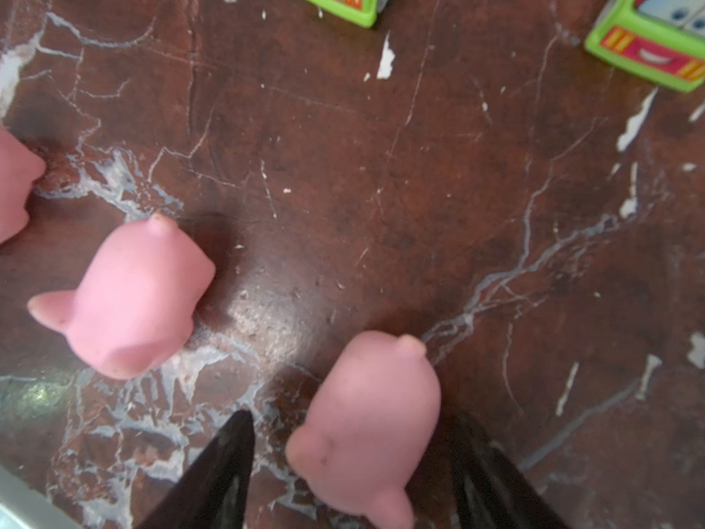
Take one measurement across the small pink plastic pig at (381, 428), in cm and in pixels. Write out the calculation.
Actual span ≈ 3.1 cm
Opposite edges: (307, 412), (429, 440)
Span in pixels = √((429 - 307)² + (440 - 412)²) = 125 px
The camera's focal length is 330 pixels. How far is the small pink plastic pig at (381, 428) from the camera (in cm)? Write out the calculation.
Distance from the camera = focal length · actual span / span in pixels = 330 · 3.1 / 125 = 8.2 cm
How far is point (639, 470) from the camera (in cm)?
9.3
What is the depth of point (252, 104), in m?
0.111
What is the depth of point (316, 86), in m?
0.108
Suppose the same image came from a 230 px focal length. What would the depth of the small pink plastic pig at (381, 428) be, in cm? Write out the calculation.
Distance from the camera = focal length · actual span / span in pixels = 230 · 3.1 / 125 = 5.7 cm
